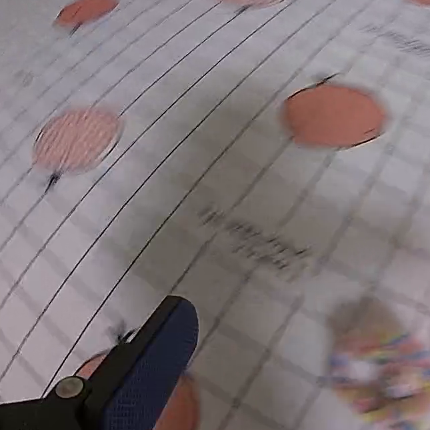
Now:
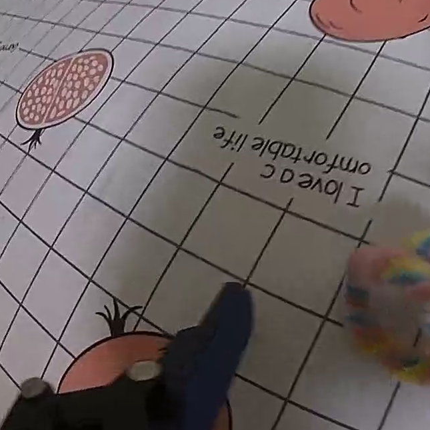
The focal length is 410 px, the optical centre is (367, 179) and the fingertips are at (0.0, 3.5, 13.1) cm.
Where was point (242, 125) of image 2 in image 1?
[221, 207]
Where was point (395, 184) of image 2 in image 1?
[326, 267]
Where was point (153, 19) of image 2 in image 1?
[158, 89]
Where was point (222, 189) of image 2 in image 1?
[202, 256]
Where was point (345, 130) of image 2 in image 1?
[297, 221]
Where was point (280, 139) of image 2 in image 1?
[248, 222]
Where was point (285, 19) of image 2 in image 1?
[263, 114]
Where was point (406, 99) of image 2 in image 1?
[346, 200]
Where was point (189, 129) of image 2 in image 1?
[181, 202]
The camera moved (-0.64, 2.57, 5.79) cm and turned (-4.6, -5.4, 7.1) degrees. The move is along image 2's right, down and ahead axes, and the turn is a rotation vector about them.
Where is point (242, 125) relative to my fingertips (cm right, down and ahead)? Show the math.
Same point in image 1: (221, 207)
Lens distortion: small
With the camera's turn undone = (221, 207) rotated by (4.6, 5.4, -7.1) degrees = (266, 189)
Parallax in y = 189 - 125 = 64 px
Pixels from centre = 189 - 179 = 10 px
Depth = (focal length * move down - pixels from centre * move ahead) / parallax = (410 * 2.57 - 10 * 5.79) / 64 = (1053.7 - 57.9) / 64 = 995.8 / 64 = 15.6 cm
Right of the camera ≈ -4.9 cm
Down from the camera ≈ -2.1 cm
Offset = (right, down, depth) - fingertips = (-4.9, -2.1, 15.6) - (0.0, 3.5, 13.1) = (-4.9, -5.6, 2.5) cm
Would closing now pinch that exact spot? no
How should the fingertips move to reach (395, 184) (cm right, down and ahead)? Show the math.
Same point in image 1: (326, 267)
Lens distortion: small
With the camera's turn undone = (326, 267) rotated by (4.6, 5.4, -7.1) degrees = (374, 235)
Parallax in y = 235 - 184 = 51 px
Pixels from centre = 235 - 179 = 56 px
Depth = (focal length * move down - pixels from centre * move ahead) / parallax = (410 * 2.57 - 56 * 5.79) / 51 = (1053.7 - 324.24) / 51 = 729.46 / 51 = 14.3 cm
Right of the camera = (x - centre x) * depth / focal length = (395 - 367) * 14.3 / 410 = 1.0 cm
Down from the camera = (y - centre y) * depth / focal length = (184 - 179) * 14.3 / 410 = 0.2 cm
Offset = (right, down, depth) - fingertips = (1.0, 0.2, 14.3) - (0.0, 3.5, 13.1) = (1.0, -3.3, 1.2) cm
Would closing now pinch that exact spot? no
